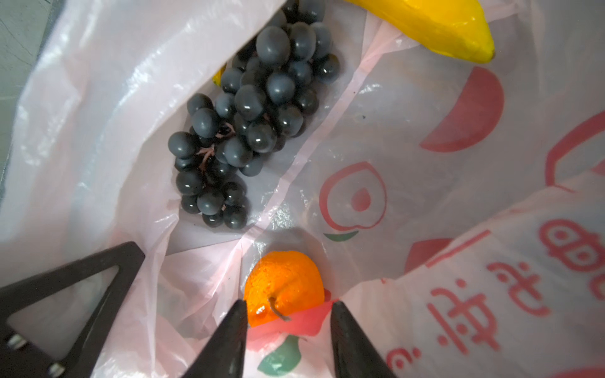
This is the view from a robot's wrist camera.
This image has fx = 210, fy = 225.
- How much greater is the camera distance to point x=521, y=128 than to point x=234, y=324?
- 0.064 meters
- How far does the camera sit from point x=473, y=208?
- 0.141 meters
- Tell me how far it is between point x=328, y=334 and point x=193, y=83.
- 0.110 meters
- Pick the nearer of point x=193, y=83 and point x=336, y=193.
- point x=193, y=83
